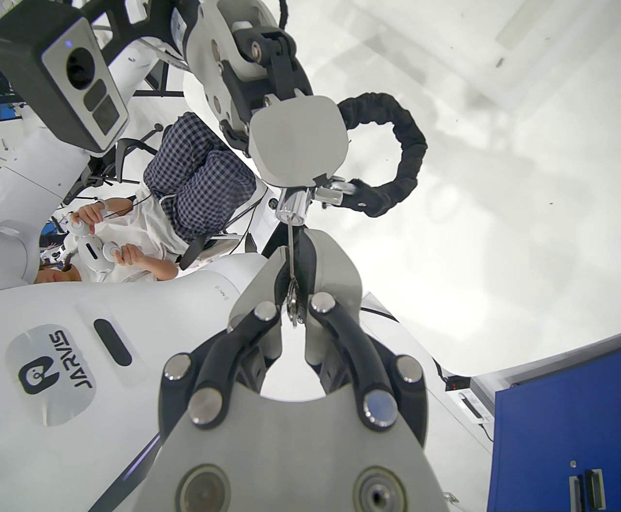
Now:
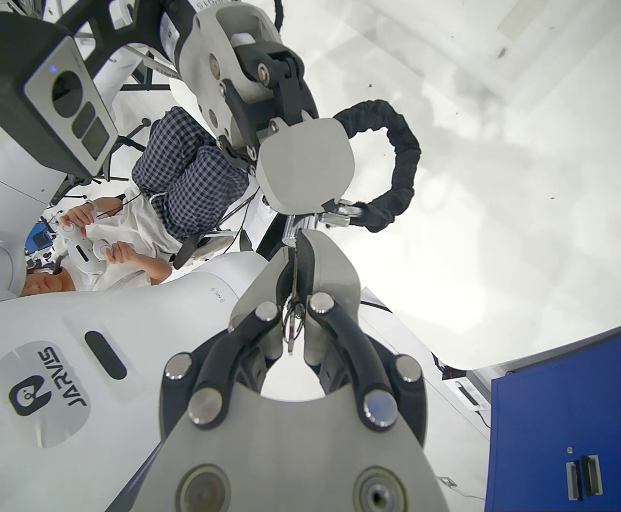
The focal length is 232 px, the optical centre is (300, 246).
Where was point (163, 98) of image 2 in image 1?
[176, 104]
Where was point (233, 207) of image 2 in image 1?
[240, 211]
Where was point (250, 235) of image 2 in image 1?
[255, 239]
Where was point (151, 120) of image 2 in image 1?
[164, 125]
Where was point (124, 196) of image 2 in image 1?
[135, 197]
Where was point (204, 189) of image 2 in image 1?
[213, 192]
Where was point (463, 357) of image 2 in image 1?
[464, 363]
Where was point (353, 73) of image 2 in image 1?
[358, 82]
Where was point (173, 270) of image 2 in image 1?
[179, 271]
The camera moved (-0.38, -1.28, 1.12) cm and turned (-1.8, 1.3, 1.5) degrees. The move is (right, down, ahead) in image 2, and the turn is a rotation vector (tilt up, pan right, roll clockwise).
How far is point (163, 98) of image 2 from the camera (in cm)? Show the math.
Match in image 1: (176, 104)
Lens distortion: small
With the camera's turn undone = (176, 104) rotated by (1.8, -1.3, -1.5) degrees = (163, 95)
Shift in y = 95 - 98 = -3 px, too small to triangulate
Depth by eye ~ 154.2 cm
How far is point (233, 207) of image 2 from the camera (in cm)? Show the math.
Match in image 1: (240, 211)
Lens distortion: small
With the camera's turn undone = (240, 211) rotated by (1.8, -1.3, -1.5) degrees = (233, 205)
Shift in y = 205 - 207 = -2 px, too small to triangulate
Depth by eye ~ 109.6 cm
